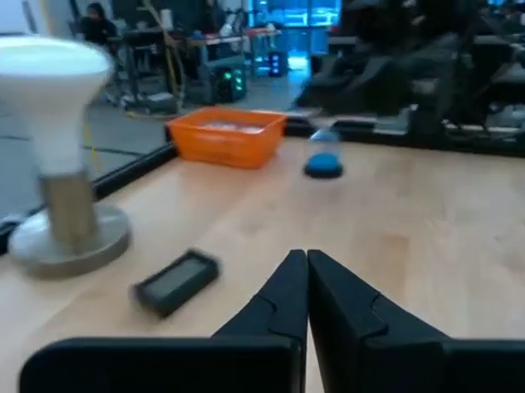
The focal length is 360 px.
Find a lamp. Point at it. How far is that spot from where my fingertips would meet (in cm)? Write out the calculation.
Where the fingertips would meet: pixel (303, 261), depth ≈ 11.0 cm
Lamp: pixel (55, 152), depth ≈ 27.8 cm
Forward = object depth − fingertip depth = 27.8 − 11.0 = 16.8 cm
Right of the fingertips ≈ -18.0 cm
Down from the fingertips ≈ -5.6 cm
Distance = √(forward² + right² + down²) = √(16.8² + (-18.0)² + (-5.6)²) = 25.3 cm
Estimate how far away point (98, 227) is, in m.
0.328
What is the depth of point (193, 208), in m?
0.400
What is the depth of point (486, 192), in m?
0.422
